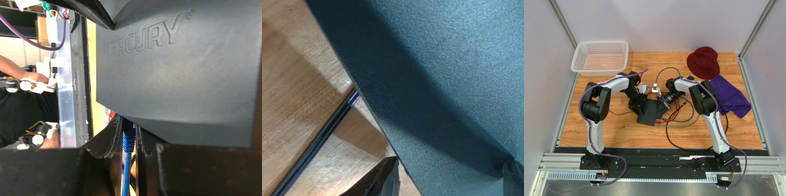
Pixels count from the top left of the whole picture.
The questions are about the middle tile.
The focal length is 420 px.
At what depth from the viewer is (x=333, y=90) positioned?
0.12m

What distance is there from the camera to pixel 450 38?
0.295 ft

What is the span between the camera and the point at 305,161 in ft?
0.44

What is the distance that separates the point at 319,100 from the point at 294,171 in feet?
0.10

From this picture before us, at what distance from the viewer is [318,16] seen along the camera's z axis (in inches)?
2.99

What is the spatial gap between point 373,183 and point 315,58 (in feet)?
0.12

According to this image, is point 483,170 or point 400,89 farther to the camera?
point 483,170

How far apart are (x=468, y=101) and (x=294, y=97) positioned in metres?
0.05

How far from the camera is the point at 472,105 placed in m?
0.11

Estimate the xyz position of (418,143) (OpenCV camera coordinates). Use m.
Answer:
(0.007, 0.013, 0.112)

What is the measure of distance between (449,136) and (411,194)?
0.07m

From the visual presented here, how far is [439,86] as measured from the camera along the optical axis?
9.9 cm

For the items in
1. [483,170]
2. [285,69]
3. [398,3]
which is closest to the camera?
[398,3]

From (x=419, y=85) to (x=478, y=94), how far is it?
0.02 m

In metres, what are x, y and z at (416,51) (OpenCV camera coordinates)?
(0.005, -0.010, 0.089)

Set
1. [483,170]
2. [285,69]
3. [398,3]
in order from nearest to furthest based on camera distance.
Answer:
[398,3] → [285,69] → [483,170]

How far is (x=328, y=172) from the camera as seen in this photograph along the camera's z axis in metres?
0.14

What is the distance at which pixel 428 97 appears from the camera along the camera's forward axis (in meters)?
0.10

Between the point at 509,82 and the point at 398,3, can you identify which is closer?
the point at 398,3

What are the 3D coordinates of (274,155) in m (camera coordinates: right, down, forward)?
(-0.034, 0.017, 0.128)

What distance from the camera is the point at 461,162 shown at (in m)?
0.13

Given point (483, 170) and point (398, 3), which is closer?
point (398, 3)
